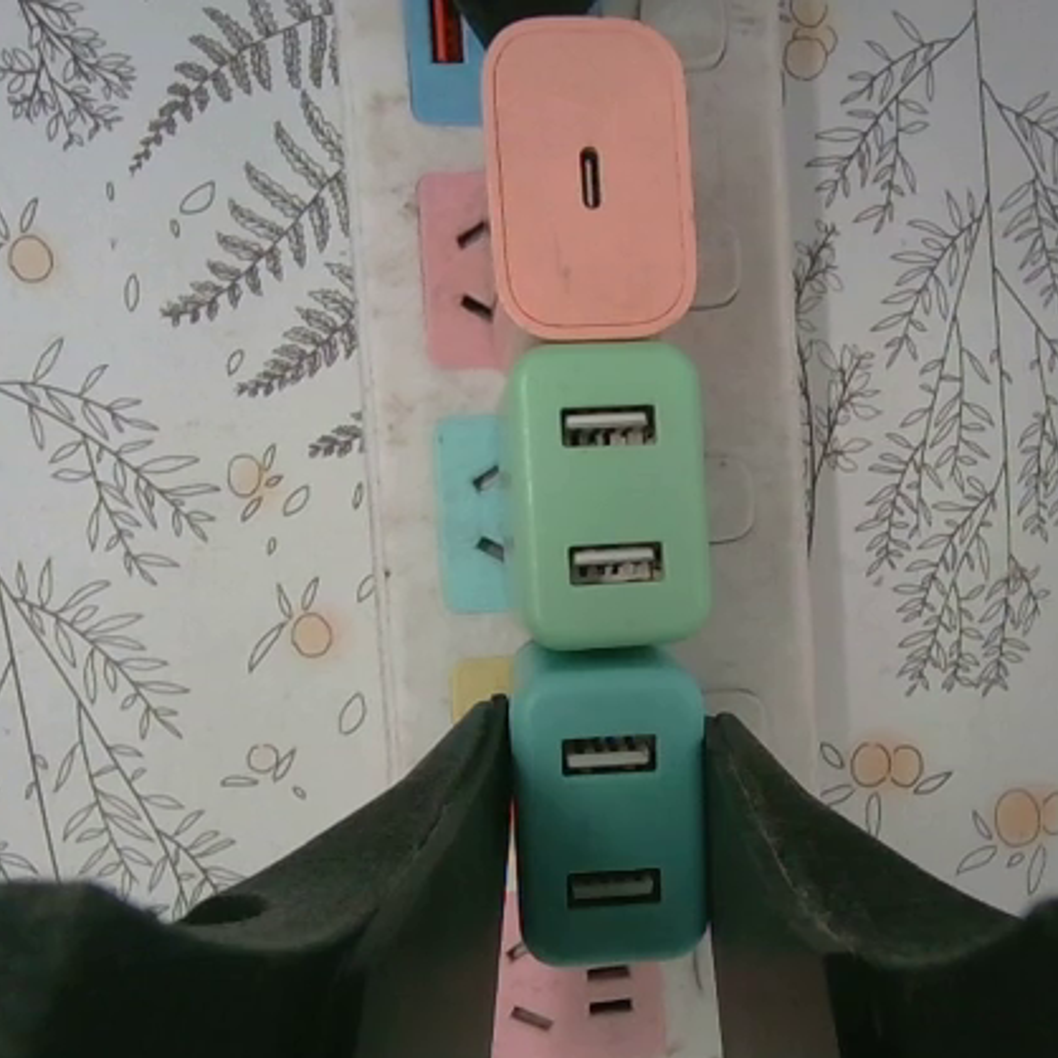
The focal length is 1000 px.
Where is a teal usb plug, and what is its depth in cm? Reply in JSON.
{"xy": [606, 722], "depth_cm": 12.9}
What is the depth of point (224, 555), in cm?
19.6
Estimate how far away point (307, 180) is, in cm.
19.5
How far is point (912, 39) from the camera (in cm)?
21.1
